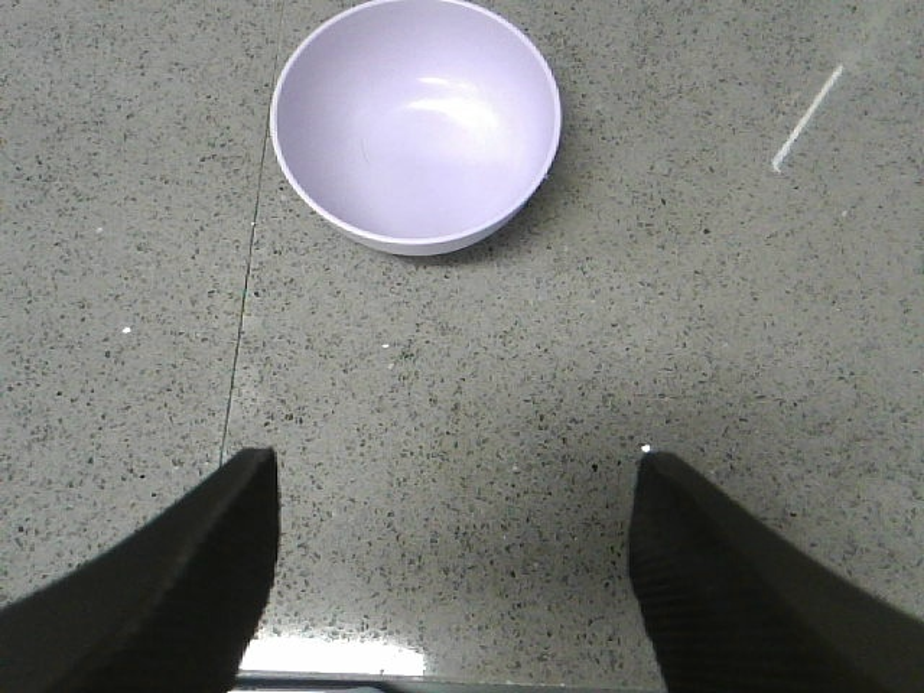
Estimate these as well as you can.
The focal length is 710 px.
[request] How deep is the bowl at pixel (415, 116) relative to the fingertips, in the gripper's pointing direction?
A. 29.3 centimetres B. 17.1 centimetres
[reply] A. 29.3 centimetres
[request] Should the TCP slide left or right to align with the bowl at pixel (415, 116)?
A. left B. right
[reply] A. left
